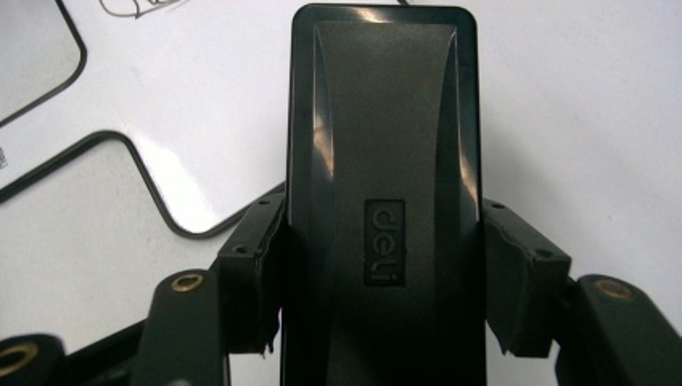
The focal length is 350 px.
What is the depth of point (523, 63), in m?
0.17
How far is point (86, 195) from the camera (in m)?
0.18
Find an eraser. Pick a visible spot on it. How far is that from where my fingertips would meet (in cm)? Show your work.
Where the fingertips would meet: pixel (368, 213), depth ≈ 11.2 cm
Eraser: pixel (385, 201), depth ≈ 7.6 cm
Ahead = object depth − fingertip depth = 7.6 − 11.2 = -3.6 cm
Right of the fingertips ≈ 0.1 cm
Down from the fingertips ≈ -0.5 cm
Straight-line distance = √(ahead² + right² + down²) = √((-3.6)² + 0.1² + (-0.5)²) = 3.6 cm
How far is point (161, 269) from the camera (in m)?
0.16
